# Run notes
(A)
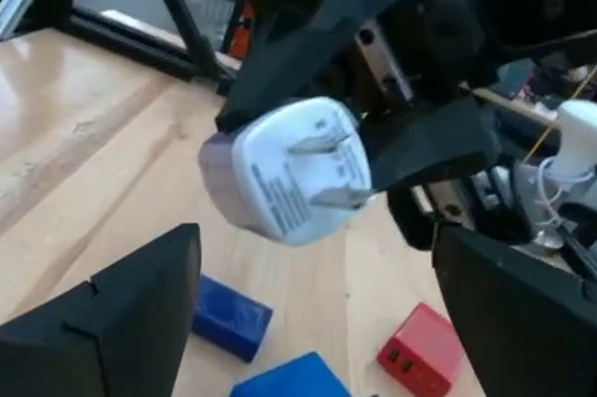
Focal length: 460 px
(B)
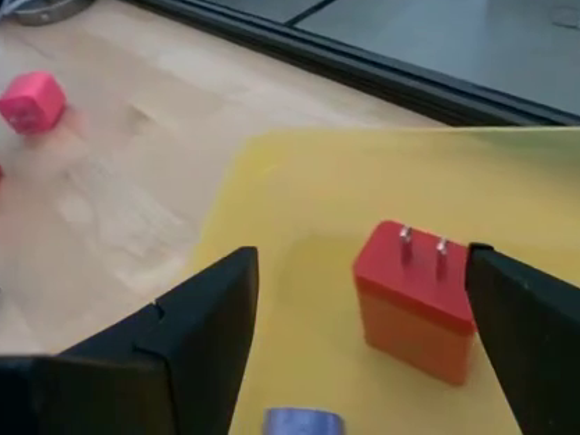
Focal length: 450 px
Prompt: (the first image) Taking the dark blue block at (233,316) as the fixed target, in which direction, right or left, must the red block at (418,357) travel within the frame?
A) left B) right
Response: A

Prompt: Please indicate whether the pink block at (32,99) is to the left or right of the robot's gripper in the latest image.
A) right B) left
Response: B

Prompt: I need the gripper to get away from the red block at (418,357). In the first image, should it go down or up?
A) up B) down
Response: A

